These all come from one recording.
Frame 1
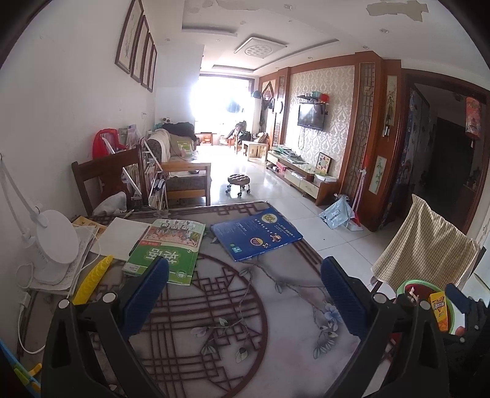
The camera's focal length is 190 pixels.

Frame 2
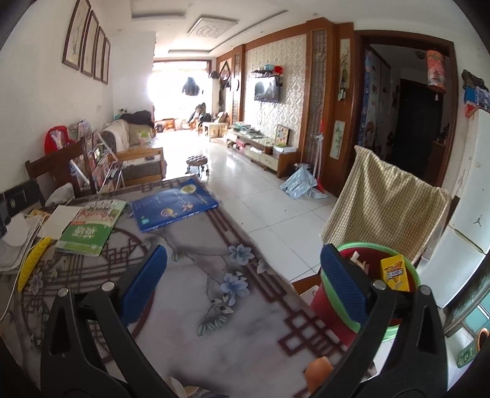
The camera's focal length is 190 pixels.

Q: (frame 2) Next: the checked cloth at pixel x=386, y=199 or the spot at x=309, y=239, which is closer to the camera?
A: checked cloth at pixel x=386, y=199
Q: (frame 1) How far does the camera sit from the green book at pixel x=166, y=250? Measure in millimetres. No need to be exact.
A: 467
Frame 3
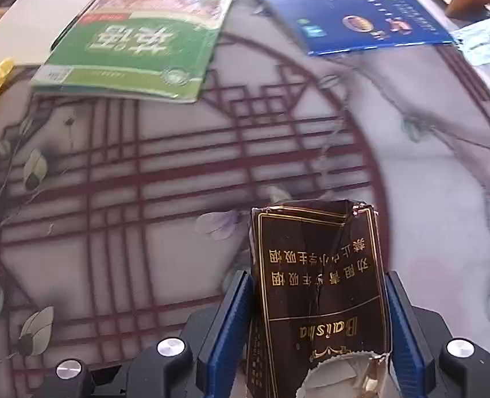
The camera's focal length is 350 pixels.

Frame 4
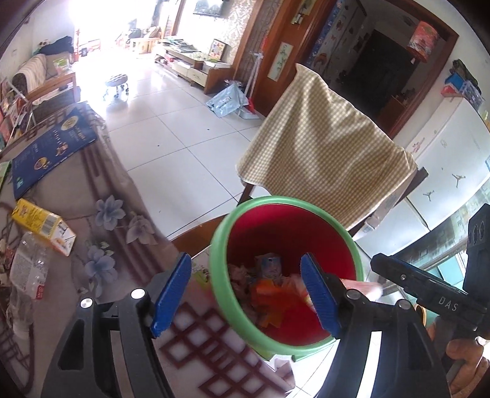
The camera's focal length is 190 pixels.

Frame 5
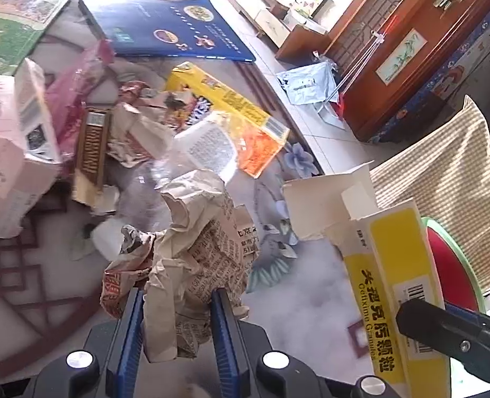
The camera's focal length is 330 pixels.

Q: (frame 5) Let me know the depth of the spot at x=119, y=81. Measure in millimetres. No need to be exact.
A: 337
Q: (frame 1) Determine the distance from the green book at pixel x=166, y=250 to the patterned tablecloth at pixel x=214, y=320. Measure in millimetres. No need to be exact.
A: 235
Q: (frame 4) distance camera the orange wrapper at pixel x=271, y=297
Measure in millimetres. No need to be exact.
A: 285
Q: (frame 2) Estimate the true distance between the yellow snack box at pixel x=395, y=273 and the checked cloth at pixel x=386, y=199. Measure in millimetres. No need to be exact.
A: 314
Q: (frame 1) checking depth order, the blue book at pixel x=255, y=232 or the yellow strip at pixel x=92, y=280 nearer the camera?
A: yellow strip
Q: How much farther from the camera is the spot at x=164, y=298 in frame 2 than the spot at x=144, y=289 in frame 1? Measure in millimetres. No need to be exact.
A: 208
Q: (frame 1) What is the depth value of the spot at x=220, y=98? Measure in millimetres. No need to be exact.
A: 4549
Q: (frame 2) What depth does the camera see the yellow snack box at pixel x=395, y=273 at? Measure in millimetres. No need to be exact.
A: 264
